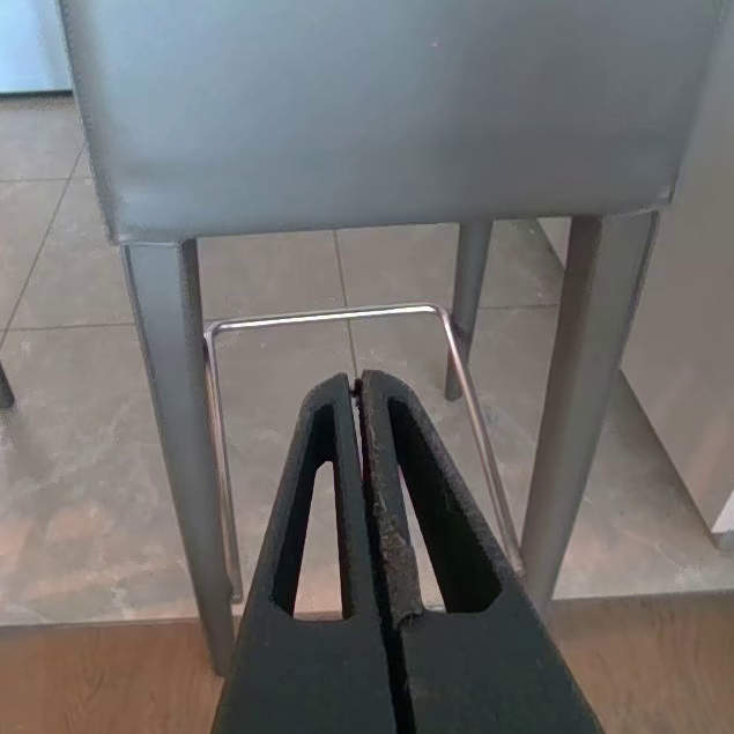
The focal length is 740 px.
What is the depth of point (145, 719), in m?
0.80
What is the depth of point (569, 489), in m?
0.68
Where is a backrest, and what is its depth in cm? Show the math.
Position in the image: (288, 113)
Opposite edges: (83, 121), (692, 121)
Span in the image = 692 − 83 = 609 px
Real span ≈ 37.1 cm
Distance = focal length × real span ÷ span in the image = 740 × 37.1 ÷ 609 = 45.1 cm
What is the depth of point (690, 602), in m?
0.88
